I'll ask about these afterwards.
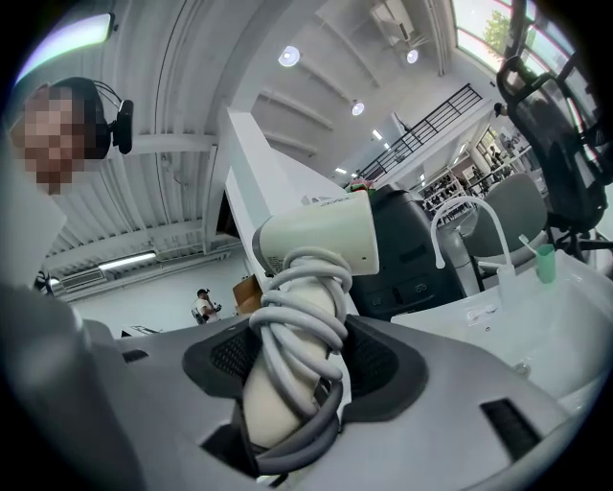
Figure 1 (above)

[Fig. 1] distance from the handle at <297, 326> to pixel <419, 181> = 6.69 m.
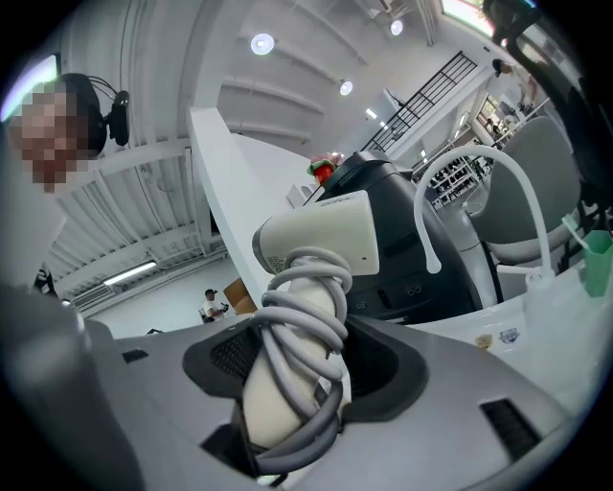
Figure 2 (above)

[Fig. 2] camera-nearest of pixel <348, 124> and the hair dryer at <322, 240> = The hair dryer at <322, 240>.
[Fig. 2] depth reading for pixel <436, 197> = 3.66 m.
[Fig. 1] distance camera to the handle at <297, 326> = 0.07 m.
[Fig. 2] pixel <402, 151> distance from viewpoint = 3.78 m.
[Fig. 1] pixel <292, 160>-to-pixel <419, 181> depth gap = 1.57 m.
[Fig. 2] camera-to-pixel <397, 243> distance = 0.42 m.
